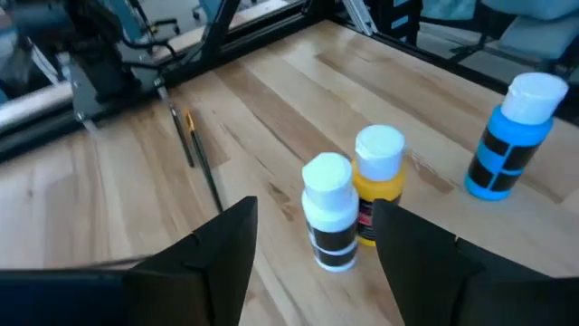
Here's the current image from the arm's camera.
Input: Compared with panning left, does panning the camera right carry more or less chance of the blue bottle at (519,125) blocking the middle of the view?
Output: More
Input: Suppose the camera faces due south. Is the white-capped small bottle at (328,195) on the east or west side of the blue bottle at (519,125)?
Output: East
